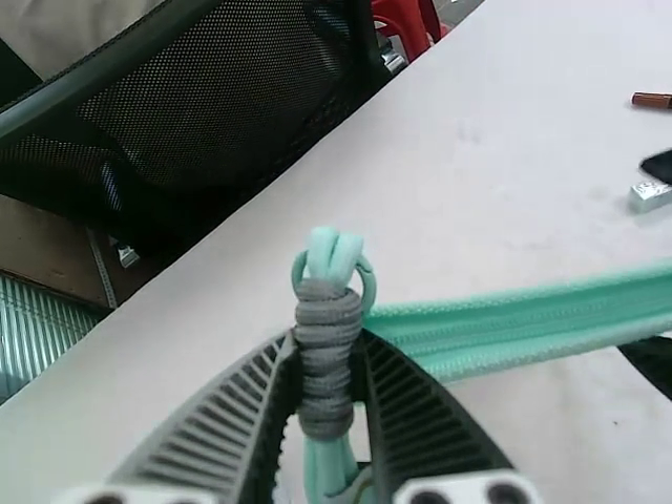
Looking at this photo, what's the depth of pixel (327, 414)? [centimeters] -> 12.1cm
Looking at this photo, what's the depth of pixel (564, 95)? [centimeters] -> 37.6cm
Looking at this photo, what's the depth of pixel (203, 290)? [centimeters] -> 45.9cm
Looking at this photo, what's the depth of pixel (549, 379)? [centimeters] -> 29.5cm
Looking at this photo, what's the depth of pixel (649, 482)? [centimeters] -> 25.1cm
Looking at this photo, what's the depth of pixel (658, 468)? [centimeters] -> 25.2cm
